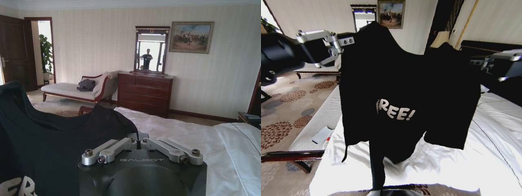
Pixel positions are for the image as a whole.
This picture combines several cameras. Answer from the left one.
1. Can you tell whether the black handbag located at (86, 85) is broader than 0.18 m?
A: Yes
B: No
A
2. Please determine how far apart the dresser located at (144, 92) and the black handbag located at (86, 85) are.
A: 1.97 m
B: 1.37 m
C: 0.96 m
B
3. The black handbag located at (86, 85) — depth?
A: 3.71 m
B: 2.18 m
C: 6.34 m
A
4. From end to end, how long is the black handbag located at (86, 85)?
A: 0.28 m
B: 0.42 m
B
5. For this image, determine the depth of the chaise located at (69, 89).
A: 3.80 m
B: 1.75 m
A
